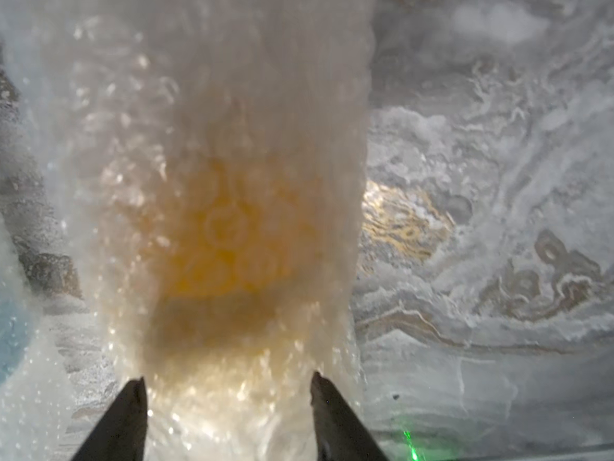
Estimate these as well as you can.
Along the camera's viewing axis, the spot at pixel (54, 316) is 18.2 centimetres out.
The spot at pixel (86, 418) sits 22.3 centimetres from the camera.
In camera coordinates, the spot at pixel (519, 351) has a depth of 22.2 centimetres.
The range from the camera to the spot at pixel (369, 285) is 19.3 centimetres.
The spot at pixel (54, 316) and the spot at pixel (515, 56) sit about 25.2 centimetres from each other.
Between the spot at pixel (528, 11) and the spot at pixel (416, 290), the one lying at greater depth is the spot at pixel (416, 290).
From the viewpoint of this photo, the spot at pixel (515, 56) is 15.0 centimetres away.
